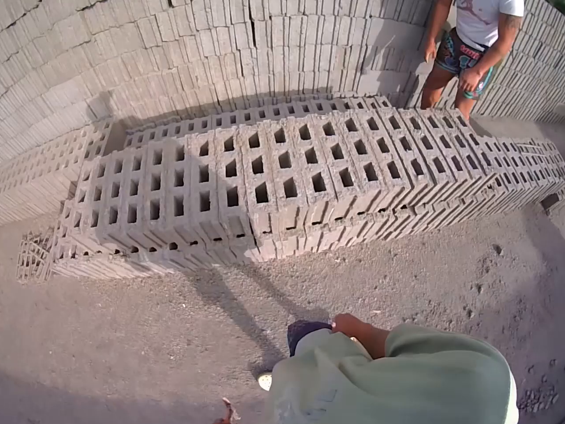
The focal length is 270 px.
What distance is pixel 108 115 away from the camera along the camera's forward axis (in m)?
1.551

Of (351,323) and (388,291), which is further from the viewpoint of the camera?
(388,291)

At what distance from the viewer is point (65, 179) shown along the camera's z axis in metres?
1.401

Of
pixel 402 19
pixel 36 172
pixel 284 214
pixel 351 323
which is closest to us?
pixel 351 323

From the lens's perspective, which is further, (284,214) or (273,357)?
(273,357)

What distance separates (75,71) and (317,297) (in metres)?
2.004

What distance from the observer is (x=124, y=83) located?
4.551 ft

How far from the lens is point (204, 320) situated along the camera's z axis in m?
1.340

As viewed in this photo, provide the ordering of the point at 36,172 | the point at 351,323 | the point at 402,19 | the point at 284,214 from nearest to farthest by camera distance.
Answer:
the point at 351,323
the point at 284,214
the point at 402,19
the point at 36,172

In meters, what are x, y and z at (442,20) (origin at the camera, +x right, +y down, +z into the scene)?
(0.951, -1.118, 1.078)

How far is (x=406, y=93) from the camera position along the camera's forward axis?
1781 mm

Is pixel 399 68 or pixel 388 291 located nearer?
pixel 388 291

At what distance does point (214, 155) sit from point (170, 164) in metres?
0.180

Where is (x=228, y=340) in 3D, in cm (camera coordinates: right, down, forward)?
(-28.0, 68.3, 130.8)

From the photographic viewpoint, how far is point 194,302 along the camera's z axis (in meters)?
1.371

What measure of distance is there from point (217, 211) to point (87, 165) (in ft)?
2.367

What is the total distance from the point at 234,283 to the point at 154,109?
1.295 meters

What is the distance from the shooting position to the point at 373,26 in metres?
1.289

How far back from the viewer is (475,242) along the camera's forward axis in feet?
4.819

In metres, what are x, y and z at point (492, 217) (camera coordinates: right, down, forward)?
(1.497, 0.031, 1.507)

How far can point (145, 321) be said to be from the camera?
4.364 ft

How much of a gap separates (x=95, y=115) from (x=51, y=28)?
0.772 metres

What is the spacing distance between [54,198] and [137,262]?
118.7cm
